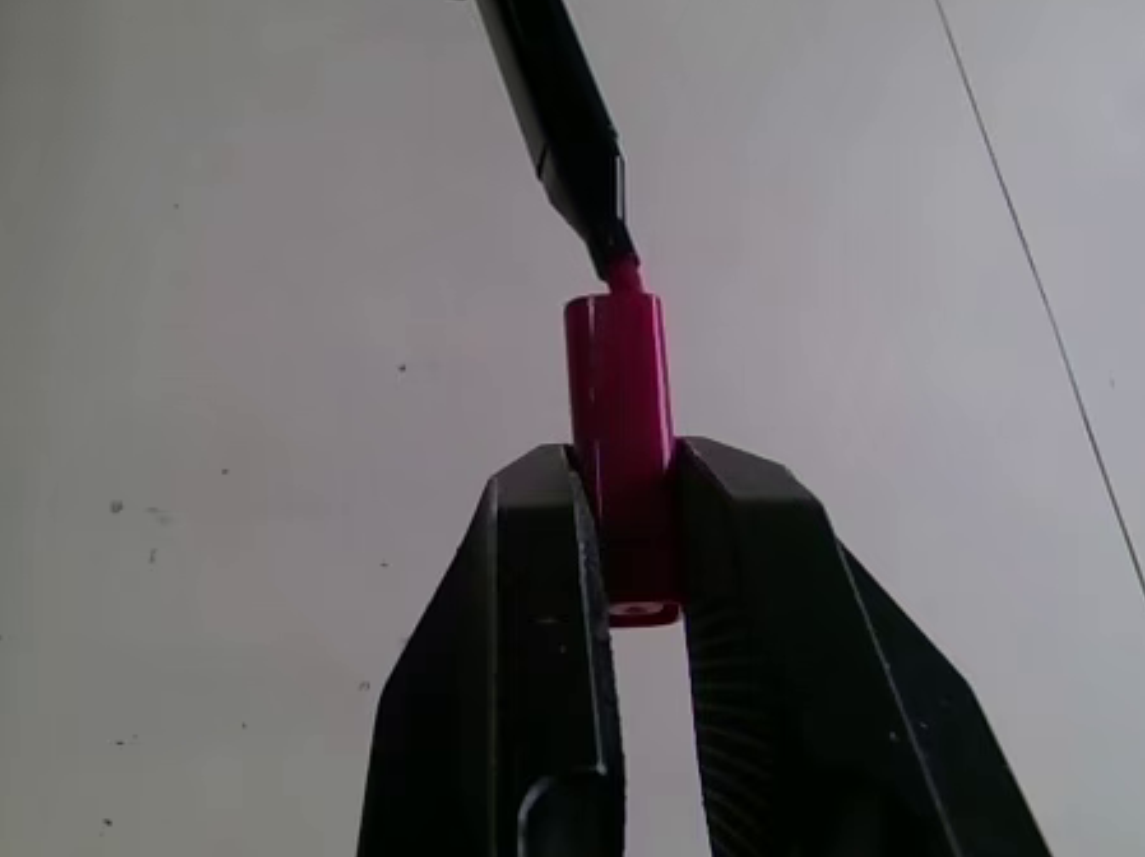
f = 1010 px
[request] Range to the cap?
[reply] 10.0 cm.
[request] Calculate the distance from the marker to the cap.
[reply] 3.8 cm.
